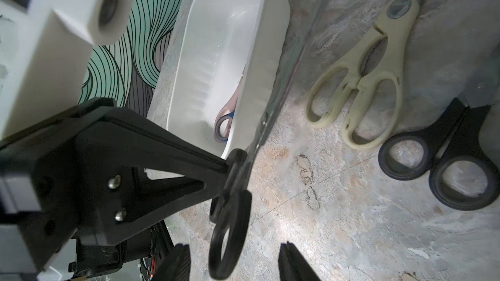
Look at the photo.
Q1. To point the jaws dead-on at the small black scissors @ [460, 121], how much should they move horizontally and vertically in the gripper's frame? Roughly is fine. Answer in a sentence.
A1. In the plane perpendicular to the gripper's axis, the tool must move to align with the small black scissors @ [460, 121] by 6 in right and 2 in up.

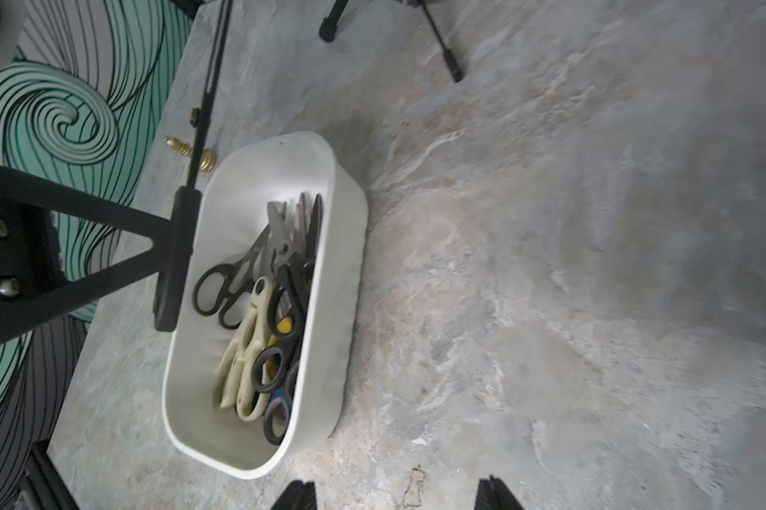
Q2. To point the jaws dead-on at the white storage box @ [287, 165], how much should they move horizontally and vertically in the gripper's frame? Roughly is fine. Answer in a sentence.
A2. In the plane perpendicular to the gripper's axis, the tool must move to align with the white storage box @ [287, 165] by 4 in left and 2 in up.

